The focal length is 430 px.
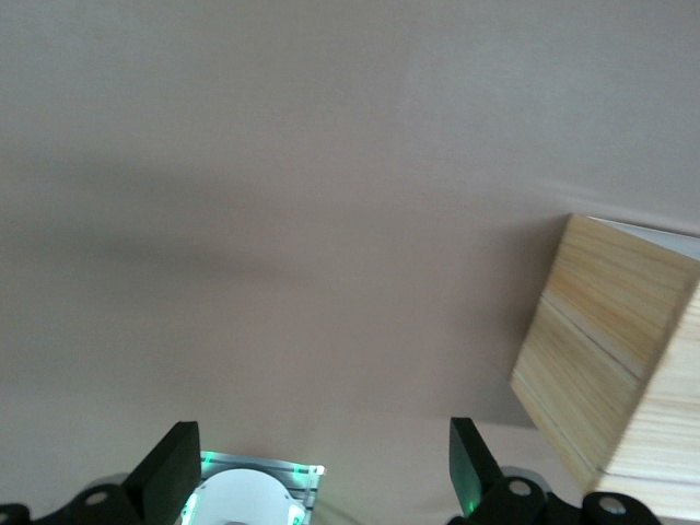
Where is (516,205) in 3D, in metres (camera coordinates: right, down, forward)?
(0.200, -0.076, 0.519)

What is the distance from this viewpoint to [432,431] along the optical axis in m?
0.63

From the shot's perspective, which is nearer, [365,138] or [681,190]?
[365,138]

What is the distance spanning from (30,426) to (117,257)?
301mm

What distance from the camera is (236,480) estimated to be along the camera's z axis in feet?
2.03

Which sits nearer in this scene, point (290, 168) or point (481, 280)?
point (290, 168)

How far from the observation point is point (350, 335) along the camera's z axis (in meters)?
0.57

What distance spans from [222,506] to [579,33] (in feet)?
2.43

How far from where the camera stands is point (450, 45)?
1.494ft

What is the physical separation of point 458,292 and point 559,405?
175 mm

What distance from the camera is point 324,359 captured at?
0.58 meters

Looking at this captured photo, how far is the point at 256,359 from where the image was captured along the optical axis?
1.892 ft

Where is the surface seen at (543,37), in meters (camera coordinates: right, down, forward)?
(0.206, -0.250, 0.456)

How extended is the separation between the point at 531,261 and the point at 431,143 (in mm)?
202

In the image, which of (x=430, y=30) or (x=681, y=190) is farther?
(x=681, y=190)

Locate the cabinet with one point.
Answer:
(613, 351)

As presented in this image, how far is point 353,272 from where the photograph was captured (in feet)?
1.77

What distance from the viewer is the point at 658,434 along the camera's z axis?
388 mm
